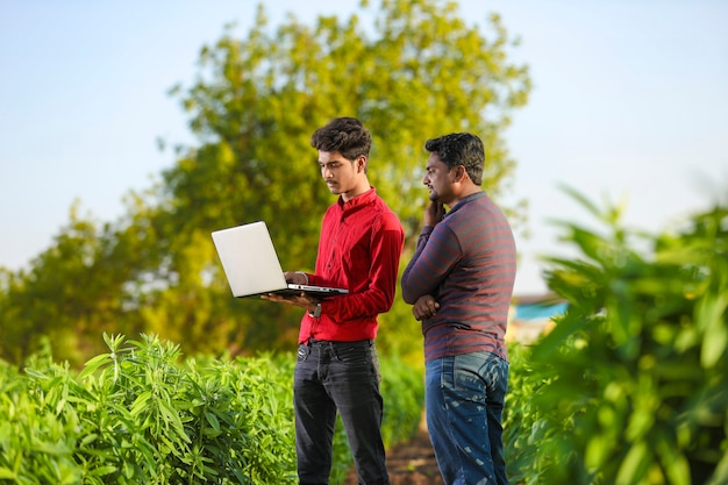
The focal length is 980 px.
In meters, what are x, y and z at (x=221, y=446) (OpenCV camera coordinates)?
(-0.73, 1.04, 4.99)

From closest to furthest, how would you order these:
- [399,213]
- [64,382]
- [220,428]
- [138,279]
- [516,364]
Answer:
1. [64,382]
2. [220,428]
3. [516,364]
4. [399,213]
5. [138,279]

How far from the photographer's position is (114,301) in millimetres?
32969

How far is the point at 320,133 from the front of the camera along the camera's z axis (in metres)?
5.30

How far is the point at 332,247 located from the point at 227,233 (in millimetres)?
593

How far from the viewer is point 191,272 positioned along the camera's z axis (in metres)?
31.7

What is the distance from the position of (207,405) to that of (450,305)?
1.32 metres

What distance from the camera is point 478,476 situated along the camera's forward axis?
4.61m

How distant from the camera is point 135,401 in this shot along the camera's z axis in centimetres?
424

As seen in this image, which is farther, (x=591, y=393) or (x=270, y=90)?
(x=270, y=90)

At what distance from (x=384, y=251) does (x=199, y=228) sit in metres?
26.1

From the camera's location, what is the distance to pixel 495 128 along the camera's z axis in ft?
99.9

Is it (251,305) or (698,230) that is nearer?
(698,230)

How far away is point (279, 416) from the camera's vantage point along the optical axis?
6.19 meters

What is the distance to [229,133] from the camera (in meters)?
30.1

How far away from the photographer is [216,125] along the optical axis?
30547 millimetres

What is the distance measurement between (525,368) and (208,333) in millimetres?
27626

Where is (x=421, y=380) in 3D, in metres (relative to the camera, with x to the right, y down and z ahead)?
(1.11, 2.68, 18.95)

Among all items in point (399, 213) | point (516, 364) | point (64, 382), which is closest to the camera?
point (64, 382)

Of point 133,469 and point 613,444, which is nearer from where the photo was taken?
point 613,444

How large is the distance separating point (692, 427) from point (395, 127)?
25.4m

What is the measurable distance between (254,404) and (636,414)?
3415mm

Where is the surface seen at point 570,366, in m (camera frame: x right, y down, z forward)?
(0.59, 0.35, 2.79)
